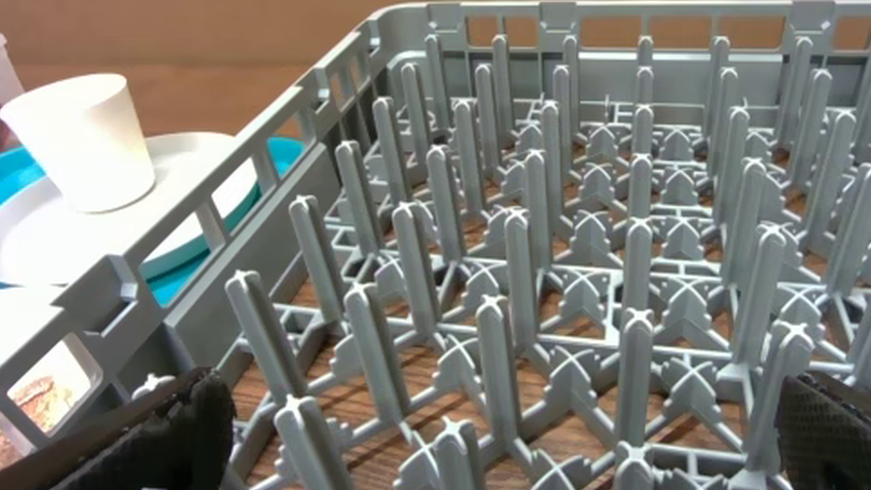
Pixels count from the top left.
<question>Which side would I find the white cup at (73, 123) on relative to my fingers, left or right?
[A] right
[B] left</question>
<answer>B</answer>
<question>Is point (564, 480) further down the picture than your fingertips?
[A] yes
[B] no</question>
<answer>A</answer>
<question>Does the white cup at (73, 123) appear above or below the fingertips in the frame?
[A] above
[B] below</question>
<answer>A</answer>
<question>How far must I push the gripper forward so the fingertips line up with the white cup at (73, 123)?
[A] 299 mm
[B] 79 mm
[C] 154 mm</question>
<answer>A</answer>
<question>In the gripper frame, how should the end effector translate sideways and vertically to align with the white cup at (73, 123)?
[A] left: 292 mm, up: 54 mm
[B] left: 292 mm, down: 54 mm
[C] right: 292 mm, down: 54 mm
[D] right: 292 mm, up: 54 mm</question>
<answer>B</answer>
